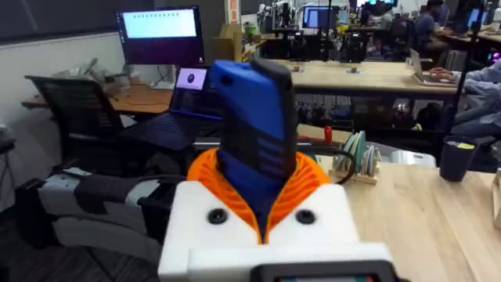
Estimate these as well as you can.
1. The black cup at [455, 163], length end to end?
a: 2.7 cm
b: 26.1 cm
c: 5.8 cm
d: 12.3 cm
d
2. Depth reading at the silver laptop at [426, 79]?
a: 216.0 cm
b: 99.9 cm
a
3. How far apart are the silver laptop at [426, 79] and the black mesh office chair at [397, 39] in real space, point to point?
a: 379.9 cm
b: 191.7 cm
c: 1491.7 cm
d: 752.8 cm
a
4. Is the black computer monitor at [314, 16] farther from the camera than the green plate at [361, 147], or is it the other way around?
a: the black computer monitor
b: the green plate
a
